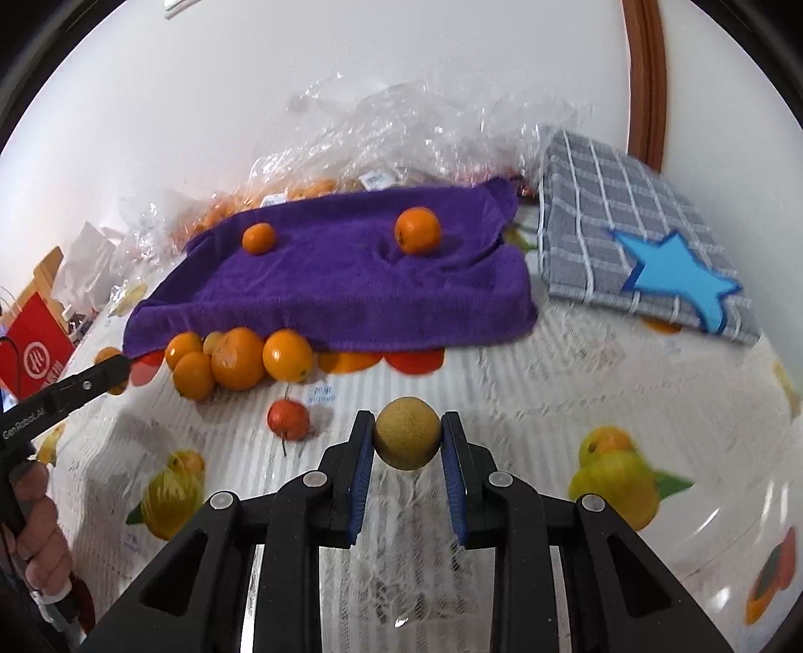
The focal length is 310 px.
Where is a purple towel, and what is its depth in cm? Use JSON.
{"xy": [342, 282], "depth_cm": 25.1}
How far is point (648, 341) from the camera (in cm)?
17.5
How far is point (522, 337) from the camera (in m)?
0.195
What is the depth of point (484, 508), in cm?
6.6
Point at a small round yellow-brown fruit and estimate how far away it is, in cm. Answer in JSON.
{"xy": [408, 440], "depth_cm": 9.9}
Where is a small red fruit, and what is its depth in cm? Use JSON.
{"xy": [289, 420], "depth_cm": 14.8}
